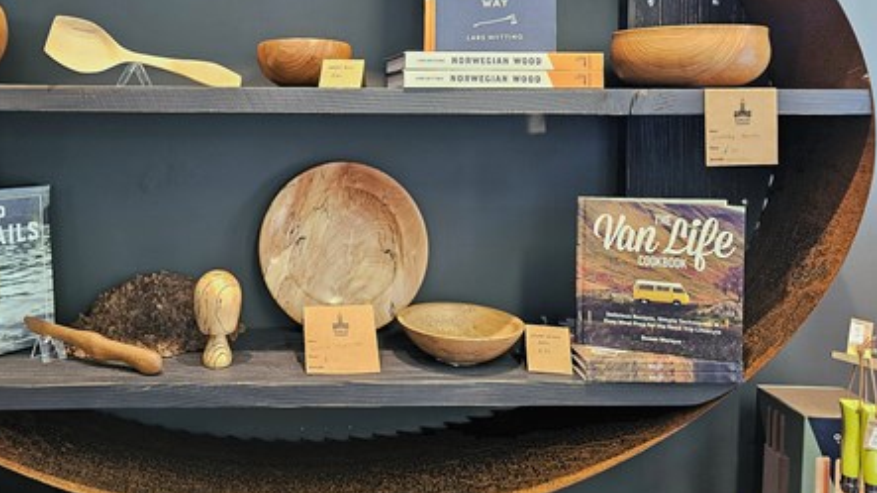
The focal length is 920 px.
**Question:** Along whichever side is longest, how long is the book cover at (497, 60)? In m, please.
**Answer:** about 0.23 m

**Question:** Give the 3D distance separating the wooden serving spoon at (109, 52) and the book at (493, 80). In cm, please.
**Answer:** about 45 cm

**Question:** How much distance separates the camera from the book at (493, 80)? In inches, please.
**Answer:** about 39 in

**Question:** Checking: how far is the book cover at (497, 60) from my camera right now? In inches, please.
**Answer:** about 39 in

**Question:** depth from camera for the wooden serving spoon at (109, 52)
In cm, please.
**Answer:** about 111 cm

